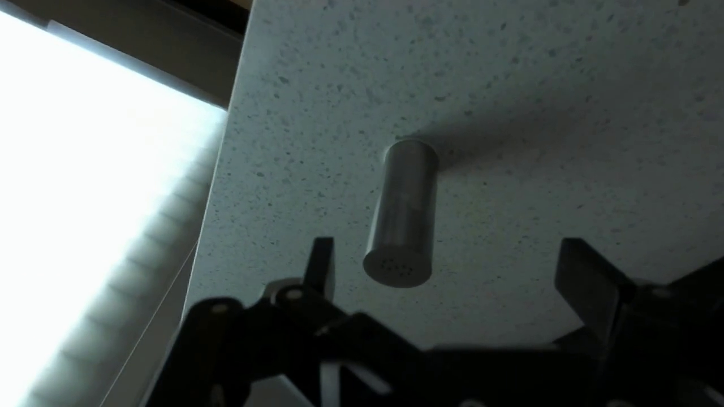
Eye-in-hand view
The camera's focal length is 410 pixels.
Operator: Tell me how far into the scene the silver container at column 403, row 210 sits, measured from the camera. Reply in plain English.
Robot: Around 198 mm.
Operator: Now find how far the silver container at column 403, row 210 is from the surface at column 456, row 303. Reply in plain English.
Robot: Around 175 mm, point to point.
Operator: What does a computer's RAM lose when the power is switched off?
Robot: The data stored in it
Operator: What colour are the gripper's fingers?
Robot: Black
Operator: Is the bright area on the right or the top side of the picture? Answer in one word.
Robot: Left
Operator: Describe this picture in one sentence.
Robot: A silver cylinder with small holes in one end sits on a speckled grey surface, with a black gripper in the foreground and a bright area on the left.
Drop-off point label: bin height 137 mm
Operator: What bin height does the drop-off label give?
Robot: 137 mm
